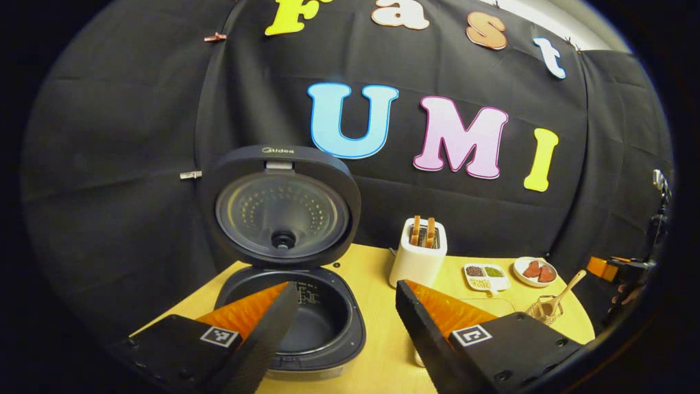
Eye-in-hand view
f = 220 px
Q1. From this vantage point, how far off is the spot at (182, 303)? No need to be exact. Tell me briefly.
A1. Close to 36 centimetres.

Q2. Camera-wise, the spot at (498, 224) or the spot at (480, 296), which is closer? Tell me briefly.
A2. The spot at (480, 296), I think.

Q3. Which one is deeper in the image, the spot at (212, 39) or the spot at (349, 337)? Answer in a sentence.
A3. That would be the spot at (212, 39).

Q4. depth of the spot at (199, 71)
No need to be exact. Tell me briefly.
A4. Close to 63 centimetres.

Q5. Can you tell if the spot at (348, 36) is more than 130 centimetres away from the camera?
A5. No.

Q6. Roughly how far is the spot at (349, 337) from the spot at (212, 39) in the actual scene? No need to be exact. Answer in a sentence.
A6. I get 126 centimetres.

